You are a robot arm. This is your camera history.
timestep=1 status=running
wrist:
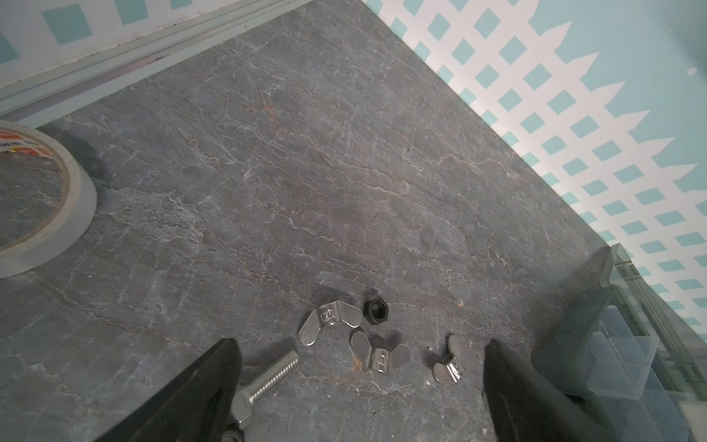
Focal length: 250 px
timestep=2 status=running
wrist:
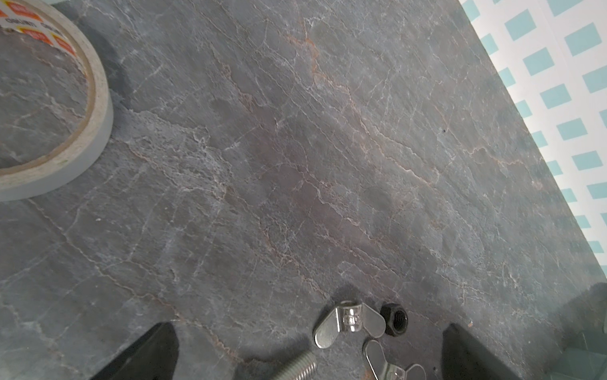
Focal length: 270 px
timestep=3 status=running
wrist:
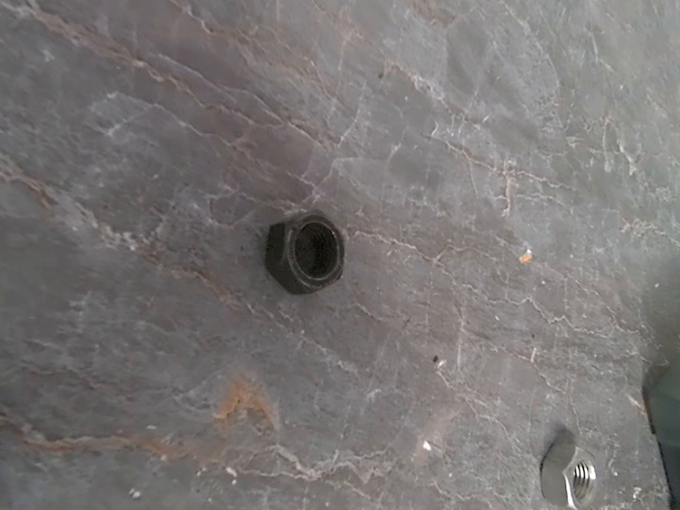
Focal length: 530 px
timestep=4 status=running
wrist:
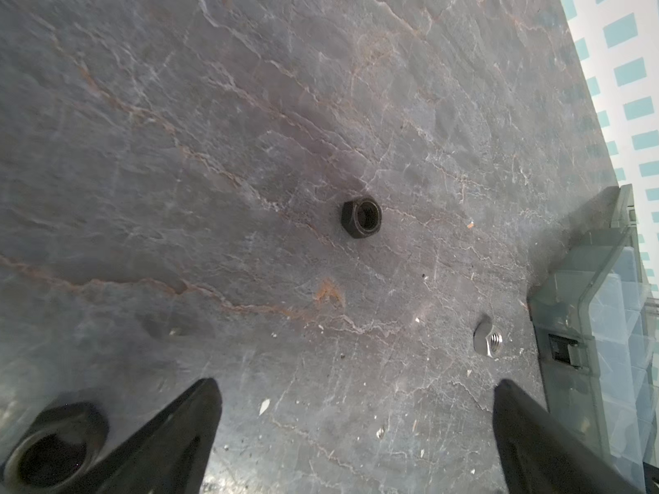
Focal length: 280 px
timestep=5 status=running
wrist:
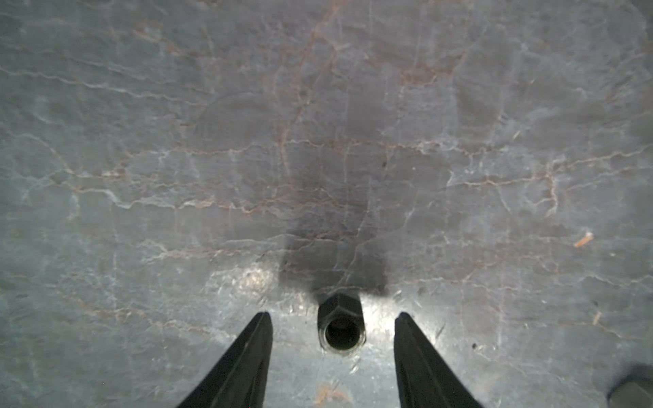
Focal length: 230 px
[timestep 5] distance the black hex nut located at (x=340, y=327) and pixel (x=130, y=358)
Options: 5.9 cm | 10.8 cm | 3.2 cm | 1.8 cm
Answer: 10.8 cm
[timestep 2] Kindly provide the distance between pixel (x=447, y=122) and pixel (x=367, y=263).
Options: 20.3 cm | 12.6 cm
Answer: 20.3 cm
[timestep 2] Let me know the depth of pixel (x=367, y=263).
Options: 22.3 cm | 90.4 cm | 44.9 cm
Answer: 22.3 cm
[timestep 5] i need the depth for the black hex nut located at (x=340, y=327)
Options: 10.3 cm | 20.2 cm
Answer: 10.3 cm
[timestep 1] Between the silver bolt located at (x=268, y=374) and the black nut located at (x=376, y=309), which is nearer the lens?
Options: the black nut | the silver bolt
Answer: the silver bolt
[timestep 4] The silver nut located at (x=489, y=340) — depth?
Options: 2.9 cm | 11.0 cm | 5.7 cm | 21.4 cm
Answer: 21.4 cm
